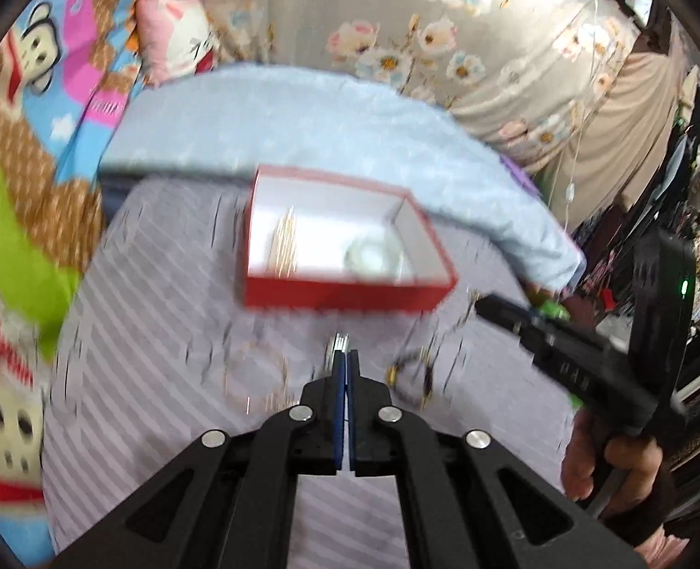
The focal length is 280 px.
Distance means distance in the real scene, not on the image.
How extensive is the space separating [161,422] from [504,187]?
0.968 metres

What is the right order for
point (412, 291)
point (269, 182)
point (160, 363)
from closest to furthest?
point (160, 363)
point (412, 291)
point (269, 182)

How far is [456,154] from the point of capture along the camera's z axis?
0.779 m

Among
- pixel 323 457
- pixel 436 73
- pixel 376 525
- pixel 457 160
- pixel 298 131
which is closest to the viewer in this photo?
pixel 323 457

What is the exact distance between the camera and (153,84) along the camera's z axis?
1.669ft

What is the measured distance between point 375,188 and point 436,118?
86.3 centimetres

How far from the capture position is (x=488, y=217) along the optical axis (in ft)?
1.777

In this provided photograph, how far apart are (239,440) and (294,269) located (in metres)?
0.264

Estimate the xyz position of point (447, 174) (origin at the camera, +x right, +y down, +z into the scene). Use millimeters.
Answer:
(234, -265, 617)

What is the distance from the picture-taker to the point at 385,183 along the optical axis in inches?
18.33

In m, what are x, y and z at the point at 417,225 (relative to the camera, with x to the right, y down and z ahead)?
(0.095, -0.082, 0.384)

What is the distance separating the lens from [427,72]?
884mm

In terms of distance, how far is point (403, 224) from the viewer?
41.8cm

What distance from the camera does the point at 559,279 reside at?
24.75 inches

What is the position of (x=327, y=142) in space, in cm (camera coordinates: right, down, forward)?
(-4.3, -28.2, 50.9)

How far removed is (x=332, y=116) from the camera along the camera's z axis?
629 millimetres

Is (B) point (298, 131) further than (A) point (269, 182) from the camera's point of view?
Yes

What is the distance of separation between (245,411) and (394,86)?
4.021 ft

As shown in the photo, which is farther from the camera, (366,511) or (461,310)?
(461,310)

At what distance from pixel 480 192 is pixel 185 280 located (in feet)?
2.158

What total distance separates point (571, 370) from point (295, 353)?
229 mm

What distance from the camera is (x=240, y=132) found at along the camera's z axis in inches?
17.30

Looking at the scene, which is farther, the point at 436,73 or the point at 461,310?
the point at 436,73
